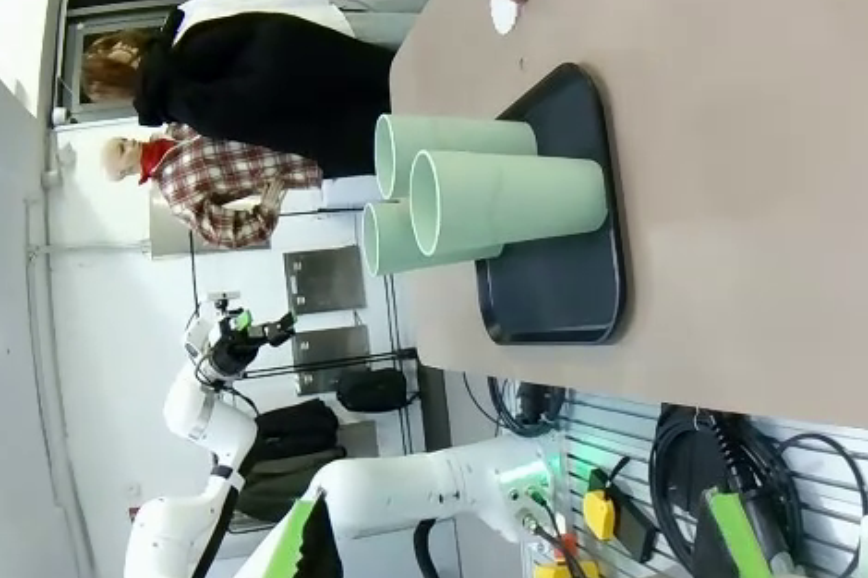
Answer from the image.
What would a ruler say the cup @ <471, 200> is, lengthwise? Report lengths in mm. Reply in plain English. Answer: Around 171 millimetres, longest side.
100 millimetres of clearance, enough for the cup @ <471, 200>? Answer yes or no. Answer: yes
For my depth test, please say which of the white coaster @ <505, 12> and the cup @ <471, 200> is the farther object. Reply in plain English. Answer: Probably the white coaster.
